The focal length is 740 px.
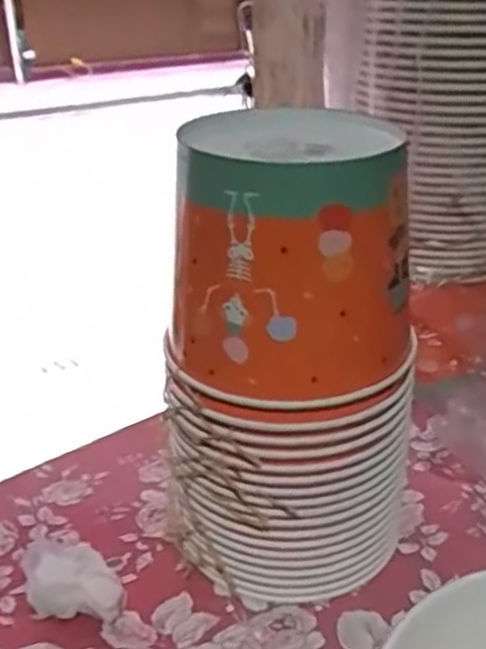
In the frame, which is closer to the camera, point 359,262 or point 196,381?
point 359,262

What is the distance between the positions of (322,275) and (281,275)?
22 mm

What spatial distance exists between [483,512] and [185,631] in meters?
0.24

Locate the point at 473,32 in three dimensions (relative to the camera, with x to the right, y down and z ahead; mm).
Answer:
(171, -216, 544)

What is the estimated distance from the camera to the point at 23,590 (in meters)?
0.51

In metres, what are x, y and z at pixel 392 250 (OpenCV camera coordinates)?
(0.084, -0.041, 0.411)

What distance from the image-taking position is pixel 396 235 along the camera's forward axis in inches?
16.28

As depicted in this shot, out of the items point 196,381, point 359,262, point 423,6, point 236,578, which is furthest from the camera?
point 423,6

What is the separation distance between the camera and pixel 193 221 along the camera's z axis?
40.5cm

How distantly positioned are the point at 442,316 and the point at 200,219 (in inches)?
12.29

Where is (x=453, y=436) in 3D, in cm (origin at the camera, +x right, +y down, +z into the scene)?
(16.6, 8.8, 57.2)

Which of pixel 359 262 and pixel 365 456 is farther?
pixel 365 456

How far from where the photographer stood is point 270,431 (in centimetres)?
42.6

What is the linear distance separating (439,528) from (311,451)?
0.575 feet

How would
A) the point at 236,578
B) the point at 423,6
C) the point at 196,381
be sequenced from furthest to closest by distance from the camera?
the point at 423,6 → the point at 236,578 → the point at 196,381

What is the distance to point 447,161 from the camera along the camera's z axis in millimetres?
587

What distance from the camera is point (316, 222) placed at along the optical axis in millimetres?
381

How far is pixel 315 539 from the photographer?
1.541 feet

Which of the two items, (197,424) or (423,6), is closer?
(197,424)

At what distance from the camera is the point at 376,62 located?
57.1cm

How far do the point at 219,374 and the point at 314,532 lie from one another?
0.13 meters

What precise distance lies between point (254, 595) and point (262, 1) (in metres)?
1.13

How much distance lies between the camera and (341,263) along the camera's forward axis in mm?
393
